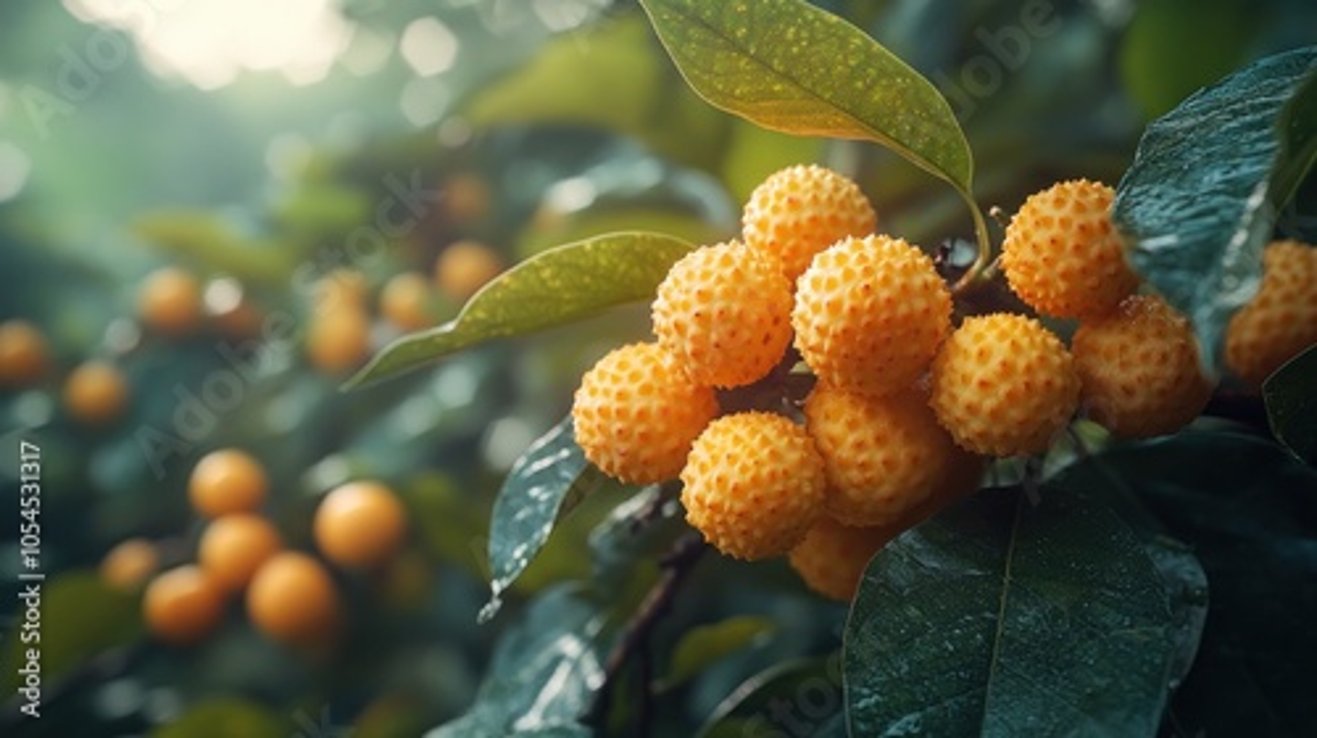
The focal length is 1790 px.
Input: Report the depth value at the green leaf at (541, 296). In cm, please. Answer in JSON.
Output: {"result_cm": 27.7}
